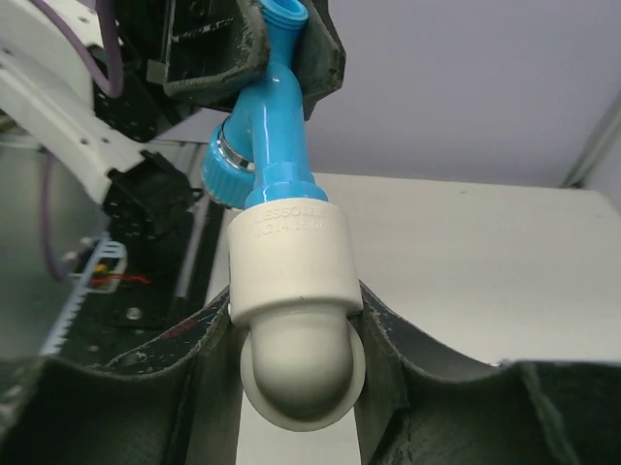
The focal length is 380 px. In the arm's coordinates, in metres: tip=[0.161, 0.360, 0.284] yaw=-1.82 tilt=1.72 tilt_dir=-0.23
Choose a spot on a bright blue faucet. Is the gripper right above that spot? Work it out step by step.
Bright blue faucet: pixel (262, 135)
Where the gripper would land: (300, 287)
Gap right in the picture ≈ -0.020 m
Gap up in the picture ≈ 0.022 m
Picture right, in the arm's axes = (cos(yaw), sin(yaw)) = (cos(-1.82), sin(-1.82)) = (-0.247, -0.969)
Picture up, in the arm's axes = (-sin(yaw), cos(yaw)) = (0.969, -0.247)
Move = gap right × picture right + gap up × picture up = -0.020 × (-0.247, -0.969) + 0.022 × (0.969, -0.247) = (0.026, 0.014) m
Target = tip + move = (0.161, 0.360) + (0.026, 0.014) = (0.187, 0.374) m
Distance to move = √(0.026² + 0.014²) = 0.030 m
Lined up (within 0.02 m)? 0.030 ≥ 0.02, so no
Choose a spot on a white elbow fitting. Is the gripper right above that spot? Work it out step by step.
White elbow fitting: pixel (294, 276)
Where the gripper would land: (300, 287)
Gap right in the picture ≈ -0.006 m
Gap up in the picture ≈ -0.032 m, after correcting for the viewing angle (in raw pixels, the point is above the landing spot)
Picture right, in the arm's axes = (cos(yaw), sin(yaw)) = (cos(-1.82), sin(-1.82)) = (-0.247, -0.969)
Picture up, in the arm's axes = (-sin(yaw), cos(yaw)) = (0.969, -0.247)
Move = gap right × picture right + gap up × picture up = -0.006 × (-0.247, -0.969) + (-0.032) × (0.969, -0.247) = (-0.030, 0.014) m
Target = tip + move = (0.161, 0.360) + (-0.030, 0.014) = (0.131, 0.374) m
Distance to move = √((-0.030)² + 0.014²) = 0.033 m
Lined up (within 0.02 m)? 0.033 ≥ 0.02, so no
